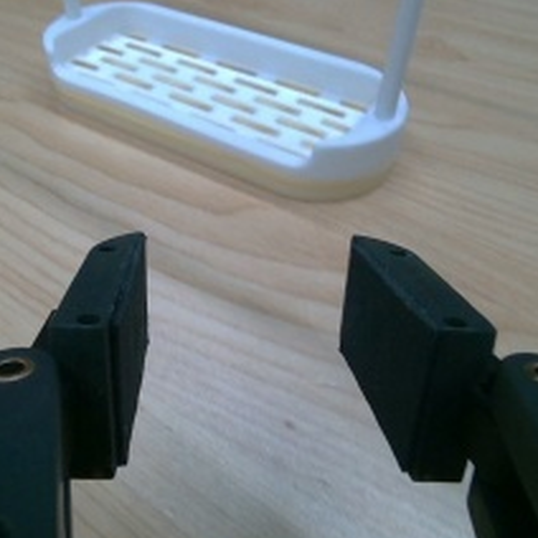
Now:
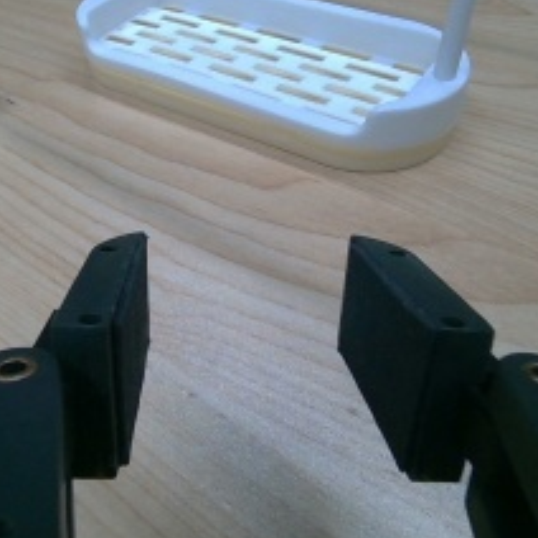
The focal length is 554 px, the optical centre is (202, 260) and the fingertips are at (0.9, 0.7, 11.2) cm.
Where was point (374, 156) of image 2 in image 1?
[320, 186]
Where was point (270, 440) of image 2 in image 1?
[212, 451]
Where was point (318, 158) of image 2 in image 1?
[268, 187]
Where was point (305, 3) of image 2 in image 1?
[263, 41]
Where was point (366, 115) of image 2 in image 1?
[313, 148]
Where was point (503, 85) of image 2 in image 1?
[439, 124]
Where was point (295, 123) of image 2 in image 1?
[248, 153]
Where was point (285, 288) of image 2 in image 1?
[232, 308]
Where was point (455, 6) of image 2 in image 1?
[395, 47]
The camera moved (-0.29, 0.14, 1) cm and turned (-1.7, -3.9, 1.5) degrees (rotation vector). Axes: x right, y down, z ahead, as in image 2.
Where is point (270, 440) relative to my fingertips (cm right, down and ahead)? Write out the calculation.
Match in image 1: (212, 451)
Lens distortion: small
Corrected for the turn = (212, 451) rotated by (1.7, 3.9, -1.5) degrees = (254, 433)
Parallax in x = 254 - 270 = -16 px
Pixels from centre = 254 - 202 = 52 px
Depth = (focal length * move right - pixels from centre * move ahead) / parallax = (554 * (-0.29) - 52 * 1) / (-16) = (-160.66 - 52) / (-16) = -212.66 / (-16) = 13.3 cm
Right of the camera = (x - centre x) * depth / focal length = (270 - 202) * 13.3 / 554 = 1.6 cm
Down from the camera = (y - centre y) * depth / focal length = (440 - 260) * 13.3 / 554 = 4.3 cm
From the fingertips = (right, down, depth) - fingertips = (1.6, 4.3, 13.3) - (0.9, 0.7, 11.2) = (0.7, 3.6, 2.1) cm
If I closed now, would that point be between the fingertips? no
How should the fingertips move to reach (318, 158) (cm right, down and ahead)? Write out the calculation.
Match in image 1: (268, 187)
Lens distortion: small
Corrected for the turn = (268, 187) rotated by (1.7, 3.9, -1.5) degrees = (305, 167)
Parallax in x = 305 - 318 = -13 px
Pixels from centre = 305 - 202 = 103 px
Depth = (focal length * move right - pixels from centre * move ahead) / parallax = (554 * (-0.29) - 103 * 1) / (-13) = (-160.66 - 103) / (-13) = -263.66 / (-13) = 20.3 cm
Right of the camera = (x - centre x) * depth / focal length = (318 - 202) * 20.3 / 554 = 4.3 cm
Down from the camera = (y - centre y) * depth / focal length = (158 - 260) * 20.3 / 554 = -3.7 cm
From the fingertips = (right, down, depth) - fingertips = (4.3, -3.7, 20.3) - (0.9, 0.7, 11.2) = (3.4, -4.4, 9.1) cm
If I closed now, would that point be between the fingertips? no
